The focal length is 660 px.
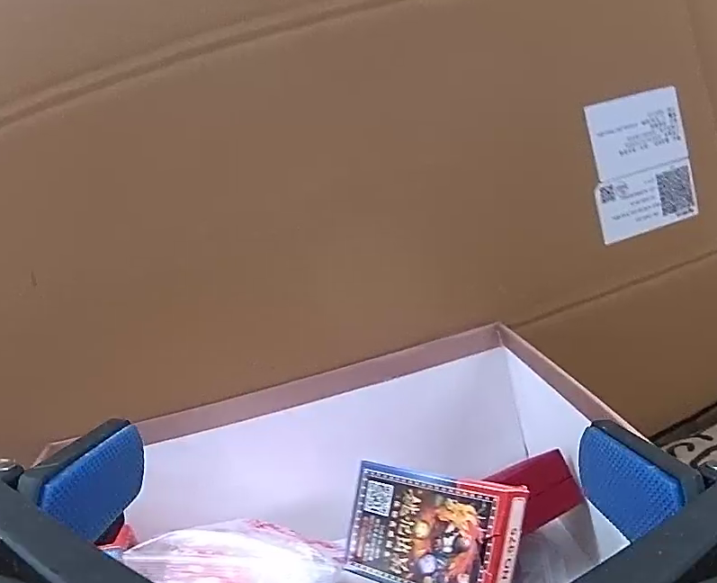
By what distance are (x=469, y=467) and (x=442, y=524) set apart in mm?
137

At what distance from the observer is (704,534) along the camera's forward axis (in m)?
0.069

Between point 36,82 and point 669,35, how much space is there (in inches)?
16.05

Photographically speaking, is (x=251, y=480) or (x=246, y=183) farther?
(x=251, y=480)

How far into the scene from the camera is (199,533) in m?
0.322

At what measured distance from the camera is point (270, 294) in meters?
0.397

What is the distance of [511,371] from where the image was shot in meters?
0.413

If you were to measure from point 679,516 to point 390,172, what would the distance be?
1.092 feet

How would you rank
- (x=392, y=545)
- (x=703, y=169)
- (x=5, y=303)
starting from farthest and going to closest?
1. (x=703, y=169)
2. (x=5, y=303)
3. (x=392, y=545)

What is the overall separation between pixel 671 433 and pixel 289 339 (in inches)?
11.31

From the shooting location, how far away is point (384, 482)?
325 mm

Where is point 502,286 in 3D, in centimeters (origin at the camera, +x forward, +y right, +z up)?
(41.6, 9.0, 0.3)

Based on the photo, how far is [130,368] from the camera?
39.5 cm

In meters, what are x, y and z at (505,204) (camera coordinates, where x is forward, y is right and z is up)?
(0.405, 0.090, 0.053)

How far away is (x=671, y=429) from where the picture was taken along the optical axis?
0.461 meters

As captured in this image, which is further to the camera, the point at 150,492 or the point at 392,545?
the point at 150,492

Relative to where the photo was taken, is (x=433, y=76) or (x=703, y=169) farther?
(x=703, y=169)

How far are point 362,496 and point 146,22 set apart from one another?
28.8 cm

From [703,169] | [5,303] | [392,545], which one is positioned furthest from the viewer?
[703,169]

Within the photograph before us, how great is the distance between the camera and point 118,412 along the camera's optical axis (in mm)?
400

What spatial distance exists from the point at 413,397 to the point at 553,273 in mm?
119

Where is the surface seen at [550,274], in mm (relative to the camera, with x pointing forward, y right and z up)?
(419, 122, 10)

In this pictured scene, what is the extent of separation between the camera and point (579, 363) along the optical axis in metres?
0.436
